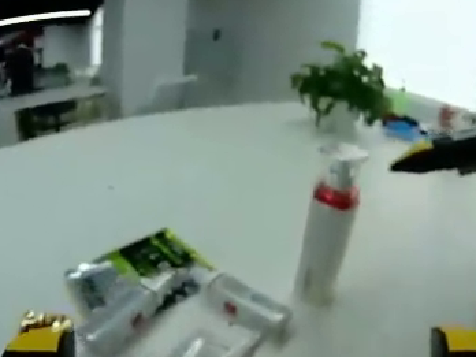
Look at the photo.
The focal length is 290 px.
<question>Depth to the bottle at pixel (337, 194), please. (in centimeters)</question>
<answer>Somewhere near 24.5 centimeters.</answer>
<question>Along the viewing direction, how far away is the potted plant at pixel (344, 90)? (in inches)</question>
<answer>It's 36.3 inches away.</answer>
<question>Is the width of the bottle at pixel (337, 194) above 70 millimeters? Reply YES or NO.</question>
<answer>NO</answer>
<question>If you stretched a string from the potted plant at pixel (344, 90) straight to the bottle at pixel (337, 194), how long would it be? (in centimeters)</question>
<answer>I'd say 80.7 centimeters.</answer>
